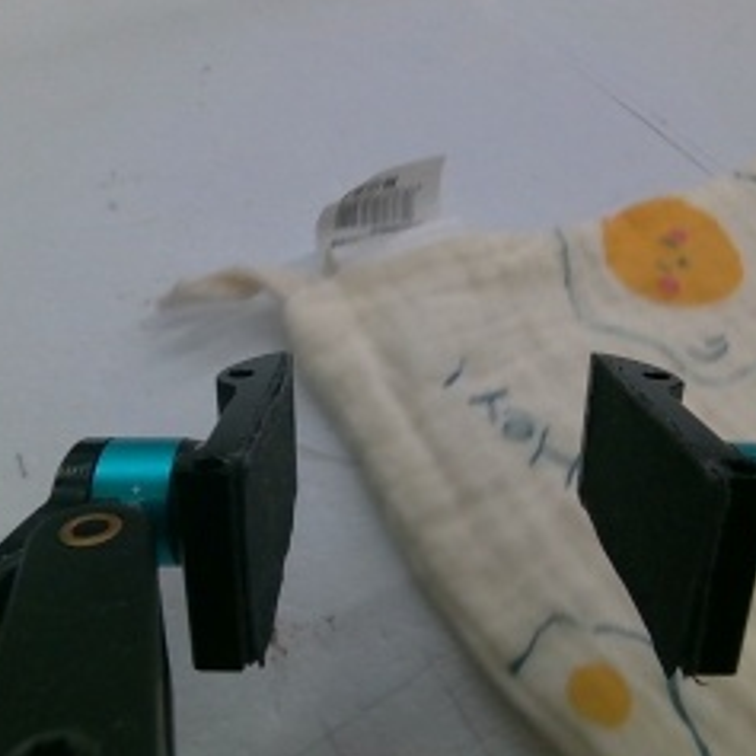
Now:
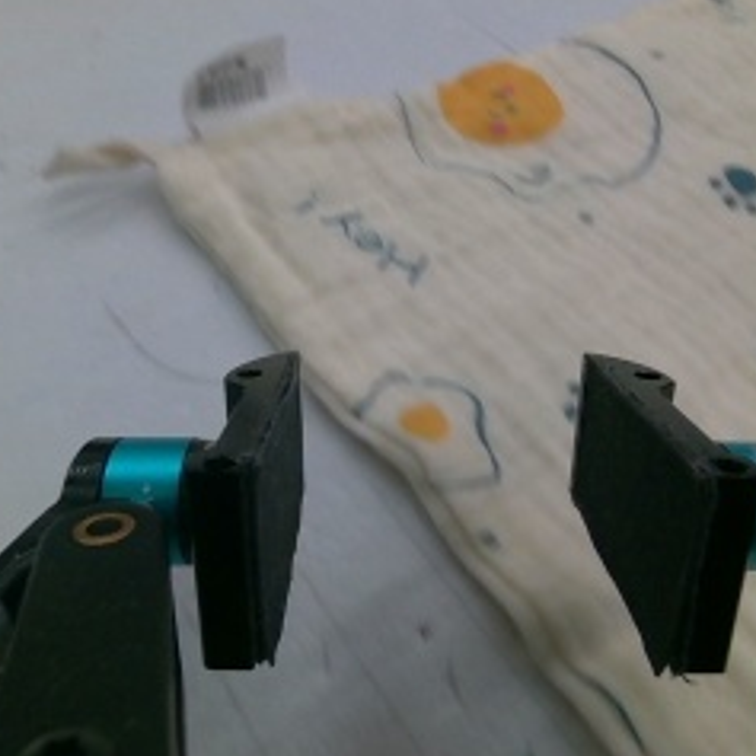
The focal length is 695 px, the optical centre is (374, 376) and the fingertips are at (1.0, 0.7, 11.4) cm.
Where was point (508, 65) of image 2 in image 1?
[678, 203]
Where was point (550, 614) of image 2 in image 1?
out of view
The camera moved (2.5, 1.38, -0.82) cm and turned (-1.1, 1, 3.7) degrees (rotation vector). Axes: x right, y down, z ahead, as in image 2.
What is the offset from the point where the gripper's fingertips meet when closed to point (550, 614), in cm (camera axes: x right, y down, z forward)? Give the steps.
Match in image 1: out of view, so can't triangulate
Depth by eye ≈ 12.0 cm
Right of the camera = (x - centre x) · depth / focal length = (550 - 374) · 12.0 / 695 = 3.0 cm
Down from the camera = (y - centre y) · depth / focal length = (614 - 376) · 12.0 / 695 = 4.1 cm
From the fingertips = (right, down, depth) - fingertips = (3.0, 4.1, 12.0) - (1.0, 0.7, 11.4) = (2.0, 3.4, 0.6) cm
Between the fingers? no
